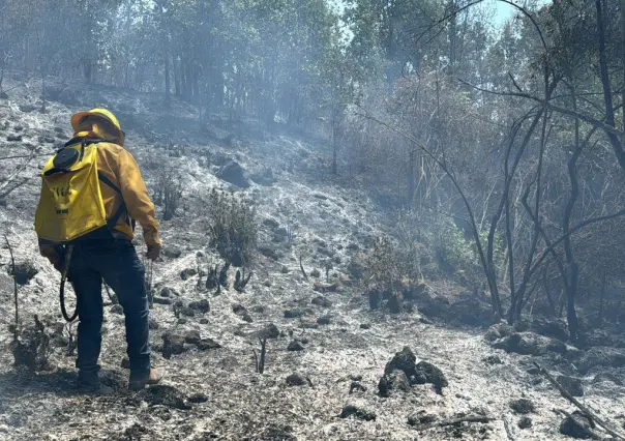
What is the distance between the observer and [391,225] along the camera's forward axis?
14258mm

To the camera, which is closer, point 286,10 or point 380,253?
point 380,253

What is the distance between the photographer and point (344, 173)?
18453 millimetres

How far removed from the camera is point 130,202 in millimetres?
3449

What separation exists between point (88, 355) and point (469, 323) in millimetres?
5528

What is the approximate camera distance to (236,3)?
2514 centimetres

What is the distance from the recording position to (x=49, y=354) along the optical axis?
12.7ft

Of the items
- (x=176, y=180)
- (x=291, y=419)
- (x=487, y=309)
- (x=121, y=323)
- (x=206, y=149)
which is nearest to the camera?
(x=291, y=419)

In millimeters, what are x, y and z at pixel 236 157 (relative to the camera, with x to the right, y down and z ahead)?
(-2263, -1863, 17031)

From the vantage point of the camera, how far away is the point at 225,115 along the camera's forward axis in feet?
85.5

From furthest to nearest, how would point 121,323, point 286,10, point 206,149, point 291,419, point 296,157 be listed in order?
point 286,10, point 296,157, point 206,149, point 121,323, point 291,419

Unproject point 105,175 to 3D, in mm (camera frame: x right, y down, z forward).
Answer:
(-1248, -271, 3443)

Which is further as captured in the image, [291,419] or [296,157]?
[296,157]

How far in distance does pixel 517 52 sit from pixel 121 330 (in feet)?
66.9

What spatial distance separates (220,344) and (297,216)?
7.63 meters

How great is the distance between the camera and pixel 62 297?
3.54 meters

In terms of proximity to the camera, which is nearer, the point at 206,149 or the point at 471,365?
the point at 471,365

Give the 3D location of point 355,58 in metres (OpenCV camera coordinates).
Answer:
(1.86, -7.03, 24.84)

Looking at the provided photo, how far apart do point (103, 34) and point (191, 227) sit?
1932cm

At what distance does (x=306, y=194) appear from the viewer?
15.1 metres

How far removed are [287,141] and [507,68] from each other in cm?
868

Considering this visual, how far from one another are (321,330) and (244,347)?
3.98ft

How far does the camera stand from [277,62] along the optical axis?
94.8ft
